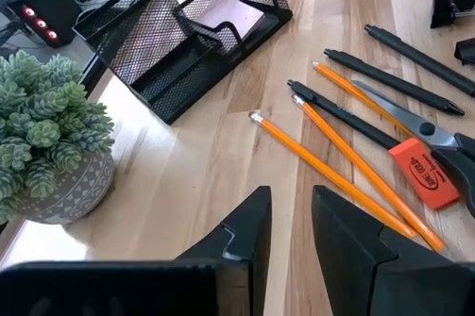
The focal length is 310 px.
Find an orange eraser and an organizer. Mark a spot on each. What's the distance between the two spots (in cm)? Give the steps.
Orange eraser: pixel (421, 170), depth ≈ 20.4 cm
Organizer: pixel (169, 56), depth ≈ 35.9 cm
Offset in the image plane ≈ 25.2 cm
Depth offset = 35.9 - 20.4 = 15.5 cm
Straight-line distance = sqrt(offset in the image plane^2 + depth offset^2) = sqrt(25.2^2 + 15.5^2) = 29.6 cm
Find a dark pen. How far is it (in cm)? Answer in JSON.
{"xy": [344, 58], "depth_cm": 30.0}
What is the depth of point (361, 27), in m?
0.33
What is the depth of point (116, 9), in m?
0.33
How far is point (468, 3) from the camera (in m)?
0.28
